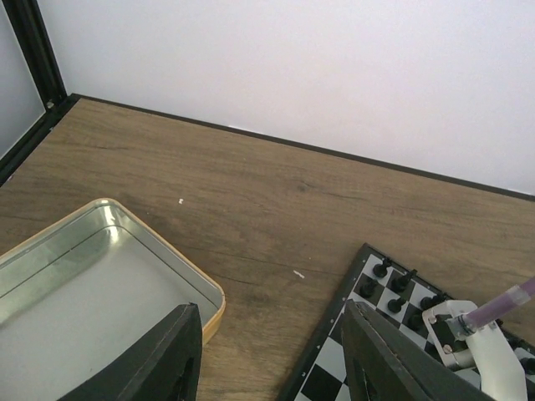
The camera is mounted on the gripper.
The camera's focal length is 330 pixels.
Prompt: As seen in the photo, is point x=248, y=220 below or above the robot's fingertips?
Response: Above

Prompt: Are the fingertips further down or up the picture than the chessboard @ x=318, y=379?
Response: Up

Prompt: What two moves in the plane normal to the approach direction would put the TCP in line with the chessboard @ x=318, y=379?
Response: 4.6 cm right, 21.6 cm down

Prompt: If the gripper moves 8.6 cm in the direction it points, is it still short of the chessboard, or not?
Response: Yes

